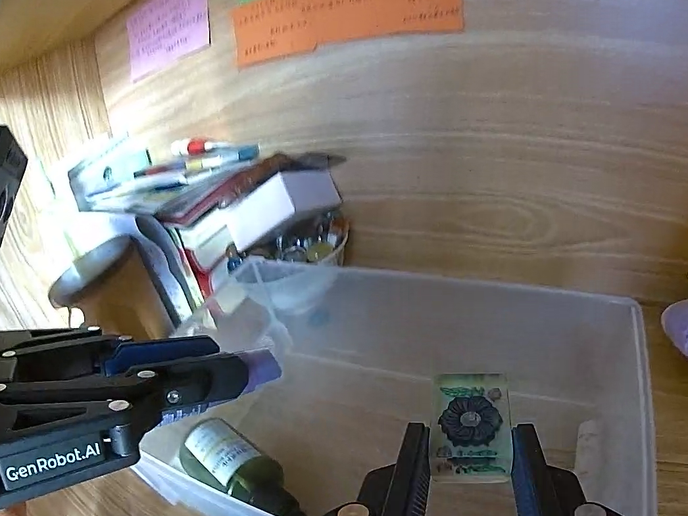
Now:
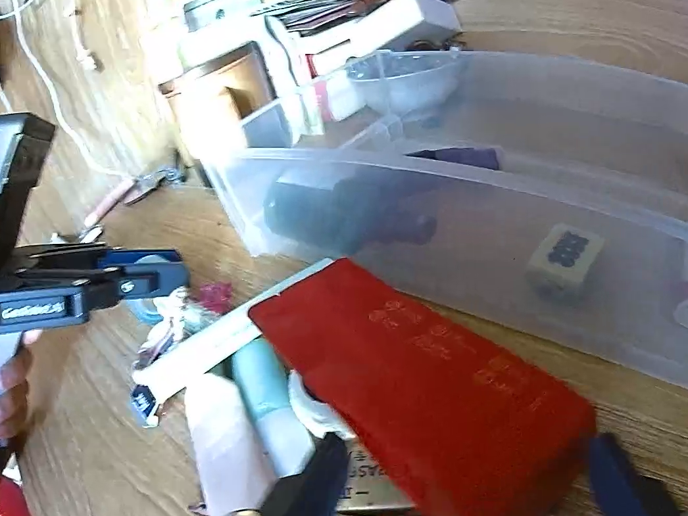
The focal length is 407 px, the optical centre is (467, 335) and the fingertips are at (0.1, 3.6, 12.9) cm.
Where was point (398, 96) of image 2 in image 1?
[280, 301]
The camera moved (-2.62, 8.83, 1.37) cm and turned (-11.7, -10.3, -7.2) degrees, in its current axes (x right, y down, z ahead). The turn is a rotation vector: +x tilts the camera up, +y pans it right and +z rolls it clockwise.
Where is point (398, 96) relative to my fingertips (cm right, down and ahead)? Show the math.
Match in image 1: (280, 301)
Lens distortion: too large to triangulate
Depth ≈ 26.7 cm
Right of the camera ≈ -5.2 cm
Down from the camera ≈ -18.2 cm
Offset = (right, down, depth) - fingertips = (-5.2, -18.2, 26.7) - (0.1, 3.6, 12.9) = (-5.3, -21.8, 13.8) cm
Between the fingers? no
